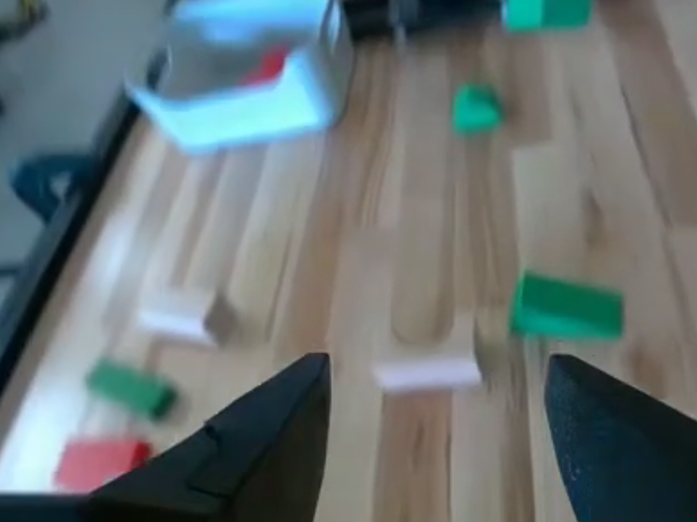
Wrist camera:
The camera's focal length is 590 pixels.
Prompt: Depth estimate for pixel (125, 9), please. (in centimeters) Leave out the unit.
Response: 330.2

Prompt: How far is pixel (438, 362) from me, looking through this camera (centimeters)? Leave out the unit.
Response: 32.7

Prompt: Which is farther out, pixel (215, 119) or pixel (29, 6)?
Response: pixel (29, 6)

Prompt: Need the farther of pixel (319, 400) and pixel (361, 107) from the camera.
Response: pixel (361, 107)

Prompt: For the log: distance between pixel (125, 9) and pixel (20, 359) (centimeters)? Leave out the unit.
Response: 328.6

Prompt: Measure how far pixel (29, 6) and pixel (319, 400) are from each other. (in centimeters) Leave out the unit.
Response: 442.3

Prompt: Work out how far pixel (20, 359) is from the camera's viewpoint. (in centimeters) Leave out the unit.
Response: 50.0

